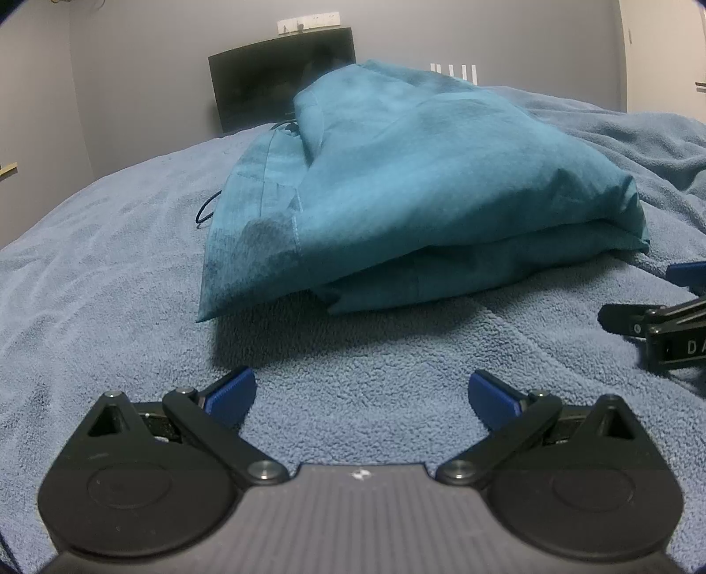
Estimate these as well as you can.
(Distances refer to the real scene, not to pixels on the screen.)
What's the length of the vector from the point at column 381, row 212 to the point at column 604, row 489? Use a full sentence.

The distance of the point at column 381, row 212 from the point at column 604, row 489 is about 12.9 centimeters.

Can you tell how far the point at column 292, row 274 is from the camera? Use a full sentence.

The point at column 292, row 274 is at a depth of 14.2 centimeters.

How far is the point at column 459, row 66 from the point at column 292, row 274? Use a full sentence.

A straight line from the point at column 459, row 66 to the point at column 292, row 274 would be 207.1 centimeters long.

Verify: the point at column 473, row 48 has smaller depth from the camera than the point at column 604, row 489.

No

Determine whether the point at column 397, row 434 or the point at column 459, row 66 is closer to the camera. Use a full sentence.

Checking the point at column 397, row 434 against the point at column 459, row 66, the one with less depth is the point at column 397, row 434.

